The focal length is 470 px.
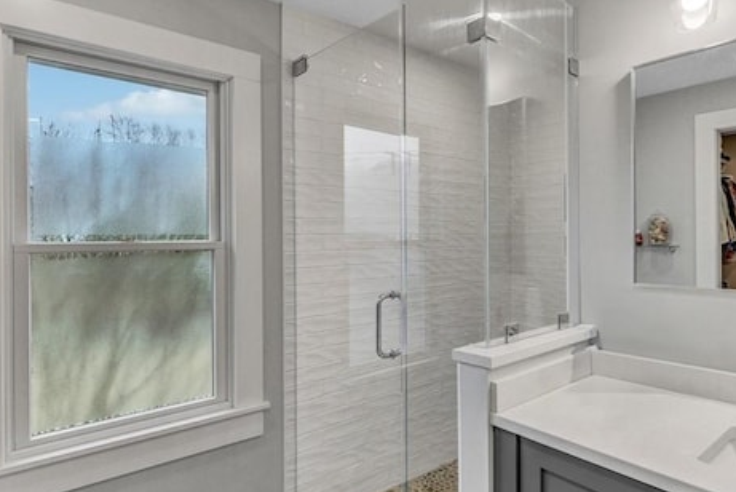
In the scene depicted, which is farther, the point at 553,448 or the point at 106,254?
the point at 106,254

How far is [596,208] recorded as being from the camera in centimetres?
167

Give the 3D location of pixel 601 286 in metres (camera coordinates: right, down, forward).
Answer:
(0.83, 0.14, 1.66)

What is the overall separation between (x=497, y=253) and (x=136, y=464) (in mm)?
1510

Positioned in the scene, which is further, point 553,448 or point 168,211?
point 168,211

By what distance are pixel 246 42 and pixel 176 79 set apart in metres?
0.34

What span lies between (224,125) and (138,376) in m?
1.06

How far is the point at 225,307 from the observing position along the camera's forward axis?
2.04 metres

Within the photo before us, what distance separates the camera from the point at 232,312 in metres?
2.03

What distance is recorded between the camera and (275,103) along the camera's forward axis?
7.04ft

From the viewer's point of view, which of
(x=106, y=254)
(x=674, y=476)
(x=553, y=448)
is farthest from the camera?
(x=106, y=254)

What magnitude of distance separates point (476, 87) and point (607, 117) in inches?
20.1

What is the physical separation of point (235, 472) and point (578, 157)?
6.17ft

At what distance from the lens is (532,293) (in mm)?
1621

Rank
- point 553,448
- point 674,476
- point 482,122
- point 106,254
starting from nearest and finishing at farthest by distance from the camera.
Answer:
point 674,476 → point 553,448 → point 482,122 → point 106,254

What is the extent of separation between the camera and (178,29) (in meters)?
1.88

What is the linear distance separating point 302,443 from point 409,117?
154 cm

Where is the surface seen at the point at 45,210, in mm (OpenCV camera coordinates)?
(-1116, -126, 1696)

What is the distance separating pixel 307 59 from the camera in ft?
7.05

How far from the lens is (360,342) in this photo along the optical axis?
7.07 ft

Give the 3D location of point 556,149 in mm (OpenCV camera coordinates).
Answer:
(698, -357, 1715)

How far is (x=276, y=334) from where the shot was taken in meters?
2.16

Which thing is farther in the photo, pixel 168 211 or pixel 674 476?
pixel 168 211
